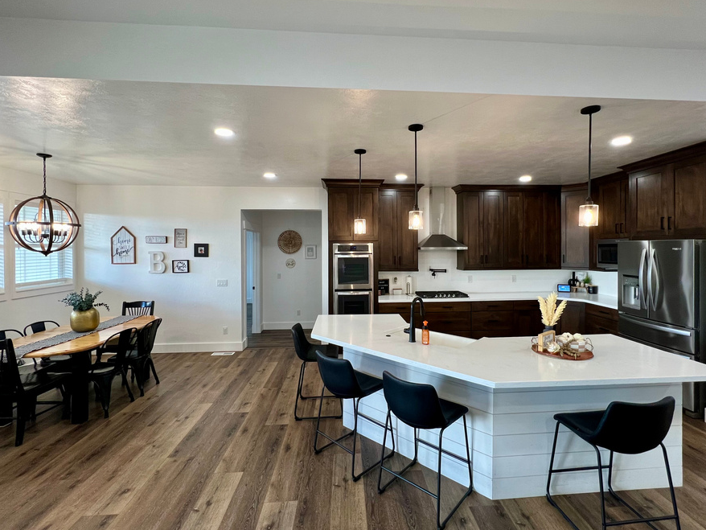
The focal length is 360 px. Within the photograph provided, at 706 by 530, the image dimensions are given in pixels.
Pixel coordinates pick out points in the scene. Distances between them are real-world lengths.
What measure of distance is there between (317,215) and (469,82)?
215 inches

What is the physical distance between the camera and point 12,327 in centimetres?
461

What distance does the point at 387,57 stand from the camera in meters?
2.02

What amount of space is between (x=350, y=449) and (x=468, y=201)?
4017 mm

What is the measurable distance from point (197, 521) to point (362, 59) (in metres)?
2.88

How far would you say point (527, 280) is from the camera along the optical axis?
19.3 feet

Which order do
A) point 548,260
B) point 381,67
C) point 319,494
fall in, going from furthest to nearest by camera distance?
point 548,260
point 319,494
point 381,67

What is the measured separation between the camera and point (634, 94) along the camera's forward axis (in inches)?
82.1

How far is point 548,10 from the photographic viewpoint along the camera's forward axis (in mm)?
1722

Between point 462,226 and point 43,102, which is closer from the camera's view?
point 43,102

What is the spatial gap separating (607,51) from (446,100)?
0.99 m

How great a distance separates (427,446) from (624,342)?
67.6 inches

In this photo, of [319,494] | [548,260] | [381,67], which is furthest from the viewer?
[548,260]

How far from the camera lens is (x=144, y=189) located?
5700 millimetres

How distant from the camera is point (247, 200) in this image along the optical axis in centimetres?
578

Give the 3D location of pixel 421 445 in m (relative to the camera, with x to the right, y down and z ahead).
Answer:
(0.52, 1.34, 2.68)

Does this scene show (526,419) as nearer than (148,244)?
Yes

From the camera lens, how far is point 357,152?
358cm

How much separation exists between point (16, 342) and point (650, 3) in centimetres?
547

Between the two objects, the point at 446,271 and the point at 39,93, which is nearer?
the point at 39,93

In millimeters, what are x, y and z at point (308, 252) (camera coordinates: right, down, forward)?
(-907, -264, 7429)

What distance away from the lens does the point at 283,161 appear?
157 inches

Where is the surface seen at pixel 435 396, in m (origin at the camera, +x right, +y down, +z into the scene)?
(0.47, 0.73, 2.00)
